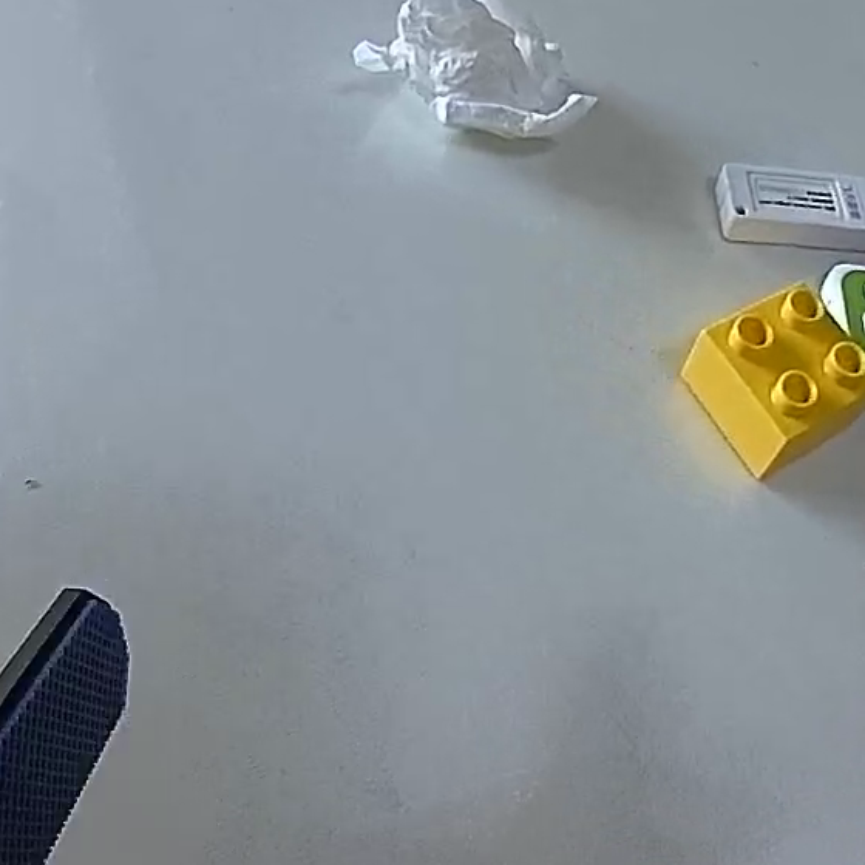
From where the camera stands, is the white tissue near (479,59) or the yellow brick near (779,379) closer?
a. the yellow brick
b. the white tissue
Answer:
a
Quick check: width of the yellow brick near (779,379)?
a. 1.7 cm
b. 0.8 cm
c. 3.5 cm
Answer:
c
How much distance lies between the white tissue near (479,59) and the yellow brick near (779,379), point to point?
a. 18.4 cm
b. 10.8 cm
Answer:
b
